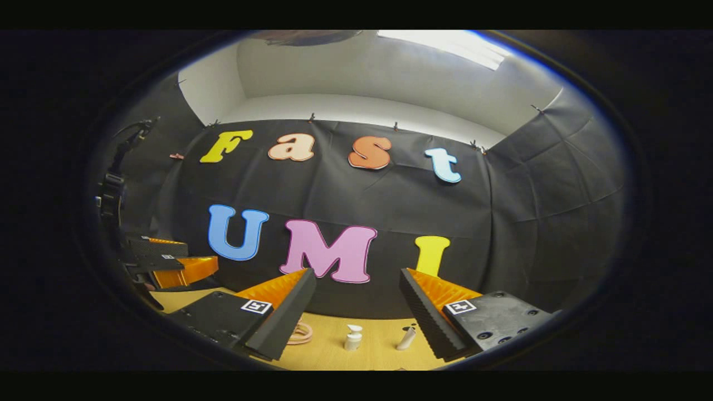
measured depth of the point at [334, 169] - 0.726 m
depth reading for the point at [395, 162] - 0.763 m
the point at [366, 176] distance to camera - 0.736 m
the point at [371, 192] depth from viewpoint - 0.714 m
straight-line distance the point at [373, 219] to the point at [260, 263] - 0.541 m
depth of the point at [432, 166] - 0.766 m
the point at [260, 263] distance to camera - 0.613 m
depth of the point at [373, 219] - 0.683 m
